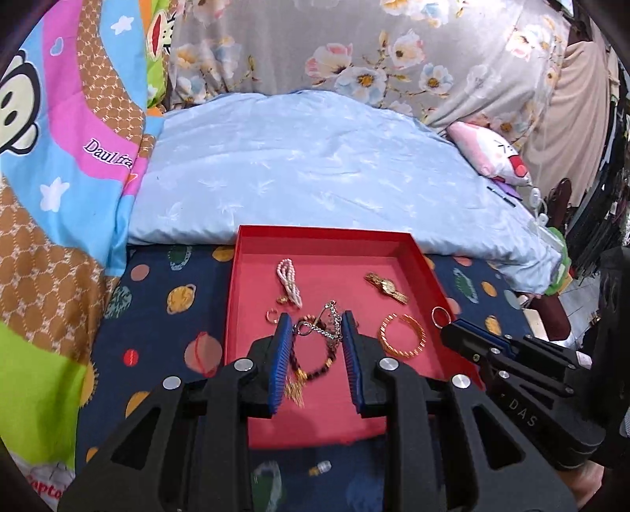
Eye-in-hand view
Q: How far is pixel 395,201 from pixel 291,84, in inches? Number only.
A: 30.2
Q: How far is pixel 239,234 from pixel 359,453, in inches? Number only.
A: 10.7
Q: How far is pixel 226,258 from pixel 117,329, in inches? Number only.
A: 6.9
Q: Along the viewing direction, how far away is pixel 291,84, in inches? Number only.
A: 32.3
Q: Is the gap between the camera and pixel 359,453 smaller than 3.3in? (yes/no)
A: No.
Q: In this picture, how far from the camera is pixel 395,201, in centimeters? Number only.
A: 42.2
